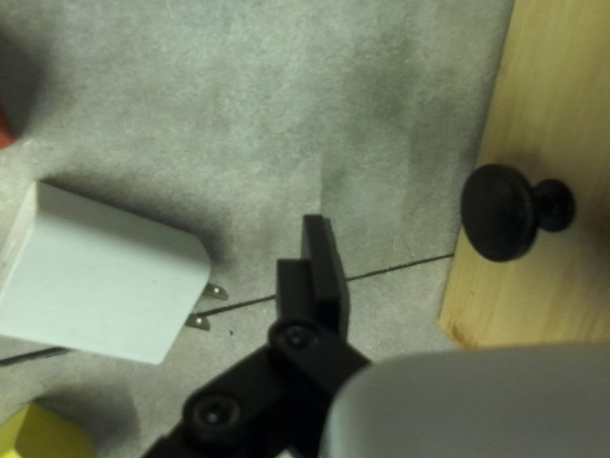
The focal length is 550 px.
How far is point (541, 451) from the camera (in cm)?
6.6
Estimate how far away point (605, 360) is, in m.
0.079
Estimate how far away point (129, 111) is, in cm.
15.6
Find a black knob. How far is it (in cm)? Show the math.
Pixel: (498, 213)
Opposite edges: (460, 202), (561, 231)
Span in the image = sqrt((561 - 460)**2 + (231 - 202)**2) = 105 px
Physical span ~ 3.3 cm
Depth = focal length * physical span / span in the image = 550 * 3.3 / 105 = 17.3 cm
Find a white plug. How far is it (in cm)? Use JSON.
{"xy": [95, 276], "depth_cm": 14.8}
